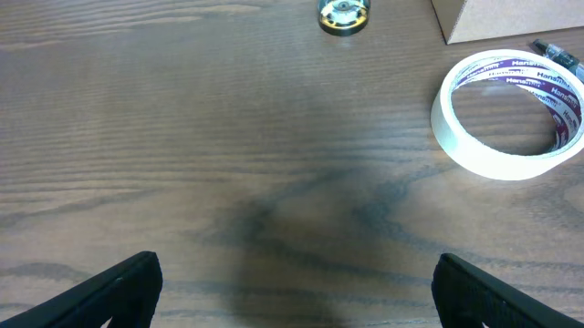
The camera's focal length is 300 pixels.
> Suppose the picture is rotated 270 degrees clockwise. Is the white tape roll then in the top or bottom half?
Top.
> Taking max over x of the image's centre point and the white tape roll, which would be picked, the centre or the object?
The object.
